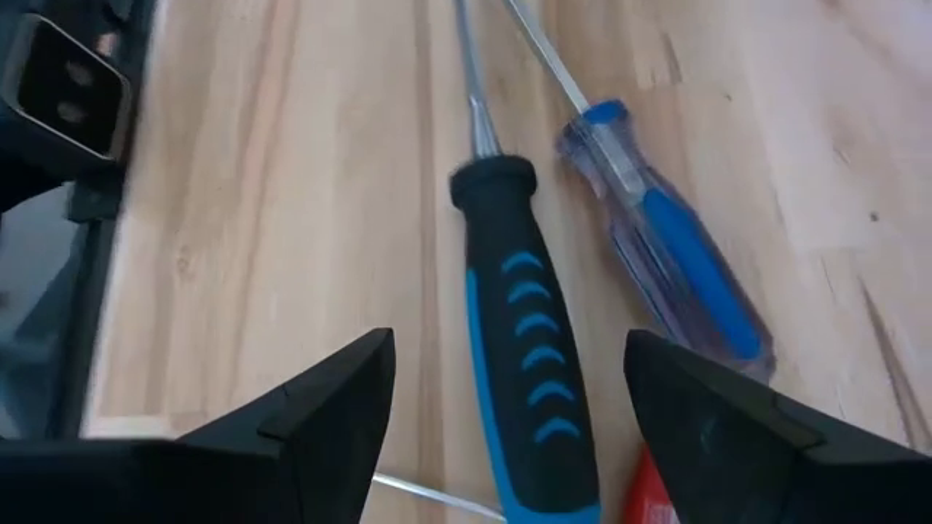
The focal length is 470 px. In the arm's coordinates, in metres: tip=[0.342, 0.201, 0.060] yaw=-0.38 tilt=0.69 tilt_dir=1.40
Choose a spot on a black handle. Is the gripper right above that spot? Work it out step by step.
Black handle: at (526, 358)
Going straight down, the gripper lands at: (521, 358)
Gap right in the image: about 0.001 m
Gap up in the image: about -0.001 m
Image right, in the arm's axes = (cos(yaw), sin(yaw)) = (cos(-0.38), sin(-0.38)) = (0.929, -0.371)
Image up, in the arm's axes = (-sin(yaw), cos(yaw)) = (0.371, 0.929)
Move = gap right * image right + gap up * image up = 0.001 * (0.929, -0.371) + (-0.001) * (0.371, 0.929) = (0.001, -0.001) m
New position = tip + move = (0.342, 0.201) + (0.001, -0.001) = (0.343, 0.200) m
Length of the move = sqrt(0.001^2 + (-0.001)^2) = 0.001 m
Lined up (within 0.02 m)? 0.001 < 0.02, so yes
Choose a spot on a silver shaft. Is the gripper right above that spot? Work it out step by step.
Silver shaft: at (471, 63)
Going straight down, the gripper lands at: (521, 358)
Gap right in the image: about -0.019 m
Gap up in the image: about 0.133 m
Image right, in the arm's axes = (cos(yaw), sin(yaw)) = (cos(-0.38), sin(-0.38)) = (0.929, -0.371)
Image up, in the arm's axes = (-sin(yaw), cos(yaw)) = (0.371, 0.929)
Move = gap right * image right + gap up * image up = -0.019 * (0.929, -0.371) + 0.133 * (0.371, 0.929) = (0.032, 0.131) m
New position = tip + move = (0.342, 0.201) + (0.032, 0.131) = (0.374, 0.332) m
Length of the move = sqrt(0.032^2 + 0.131^2) = 0.135 m
Lined up (within 0.02 m)? 0.135 >= 0.02, so no
